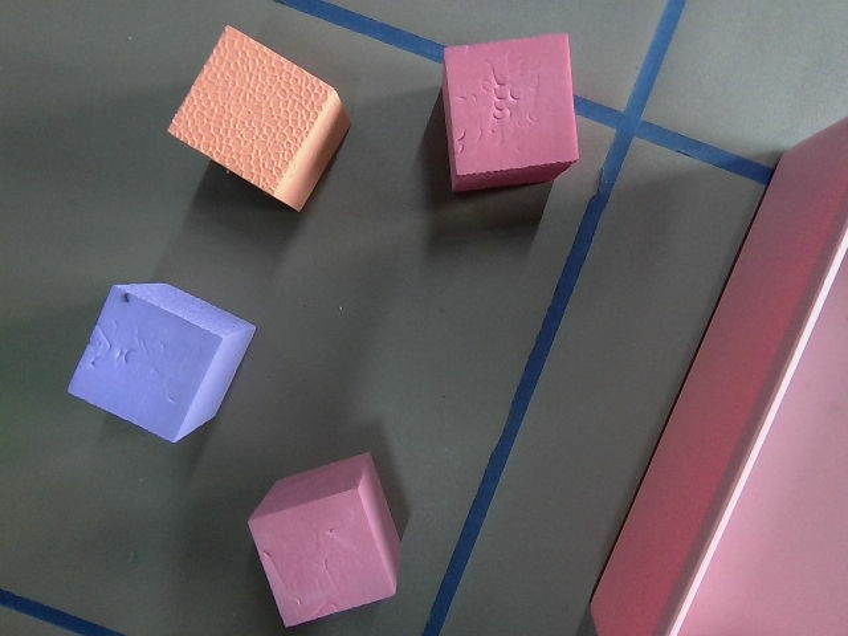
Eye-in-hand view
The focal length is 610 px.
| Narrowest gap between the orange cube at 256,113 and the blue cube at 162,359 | 0.07 m |
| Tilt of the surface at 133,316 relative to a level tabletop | 2 deg |
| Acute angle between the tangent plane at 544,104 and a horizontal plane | 1 deg |
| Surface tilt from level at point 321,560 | 1 deg |
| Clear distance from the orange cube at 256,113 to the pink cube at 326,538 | 0.14 m |
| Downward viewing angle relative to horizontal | 86 deg |
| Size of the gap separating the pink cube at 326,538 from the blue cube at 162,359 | 0.05 m |
